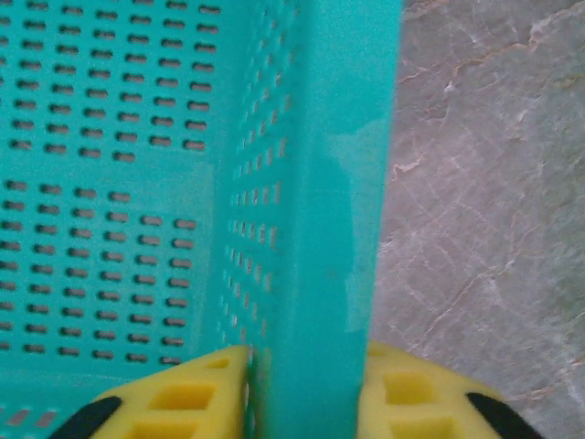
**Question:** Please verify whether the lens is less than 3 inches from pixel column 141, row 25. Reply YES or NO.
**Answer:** NO

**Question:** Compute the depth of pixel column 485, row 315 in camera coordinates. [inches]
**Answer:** Its depth is about 6.8 inches.

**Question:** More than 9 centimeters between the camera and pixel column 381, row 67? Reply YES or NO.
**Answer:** NO

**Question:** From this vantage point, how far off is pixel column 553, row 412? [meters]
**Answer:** 0.175 meters or so.

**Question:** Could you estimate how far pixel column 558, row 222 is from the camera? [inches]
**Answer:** Roughly 6.9 inches.

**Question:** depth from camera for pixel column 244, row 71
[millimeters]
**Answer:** The depth is 153 millimeters.

